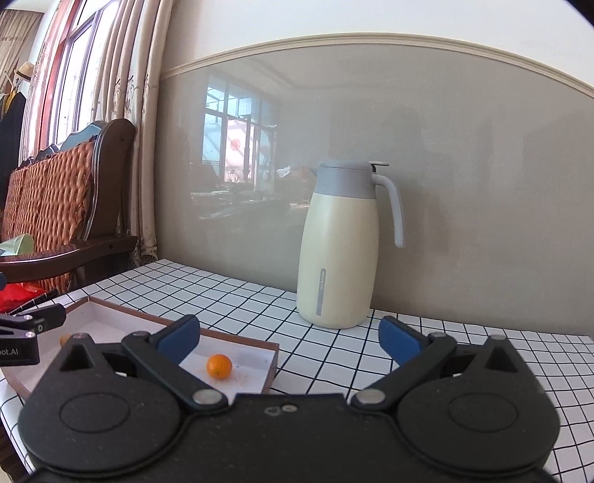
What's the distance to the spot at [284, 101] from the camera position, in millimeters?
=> roughly 542 mm
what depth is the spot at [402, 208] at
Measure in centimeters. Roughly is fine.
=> roughly 40 cm
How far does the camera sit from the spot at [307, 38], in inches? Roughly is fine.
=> roughly 19 in
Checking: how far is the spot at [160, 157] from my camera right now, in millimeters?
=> roughly 716 mm
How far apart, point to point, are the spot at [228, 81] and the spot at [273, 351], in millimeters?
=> roughly 615 mm
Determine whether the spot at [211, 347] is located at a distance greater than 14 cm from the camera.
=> yes
